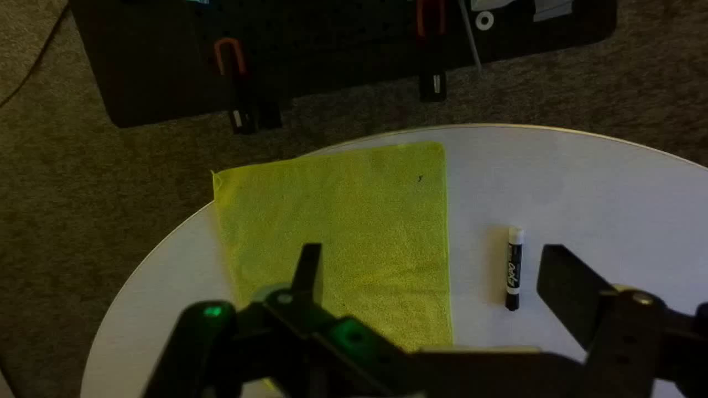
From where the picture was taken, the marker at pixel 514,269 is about 21.8 in away.
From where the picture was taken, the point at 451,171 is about 20.4 in away.
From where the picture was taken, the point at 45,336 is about 67.5 in away.
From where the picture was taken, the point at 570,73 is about 46.7 in away.
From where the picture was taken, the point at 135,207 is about 58.8 in away.
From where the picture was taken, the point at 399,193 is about 21.0 in away.
